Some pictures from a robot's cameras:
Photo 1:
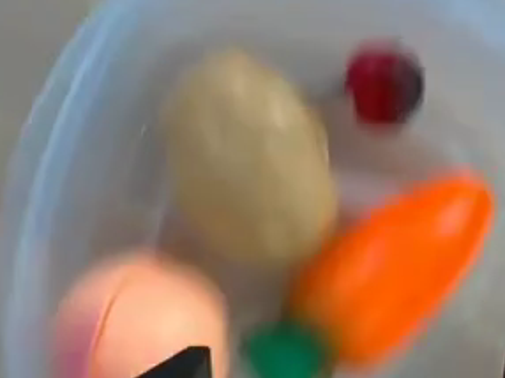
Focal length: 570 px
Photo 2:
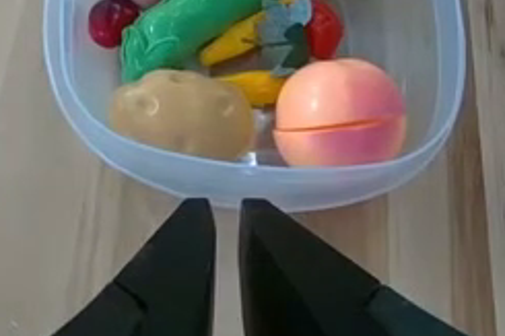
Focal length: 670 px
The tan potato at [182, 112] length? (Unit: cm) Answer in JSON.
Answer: {"answer_cm": 6.1}
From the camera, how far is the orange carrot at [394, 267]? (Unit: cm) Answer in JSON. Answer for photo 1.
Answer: {"answer_cm": 16.3}
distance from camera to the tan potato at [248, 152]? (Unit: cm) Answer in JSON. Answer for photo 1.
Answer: {"answer_cm": 13.8}
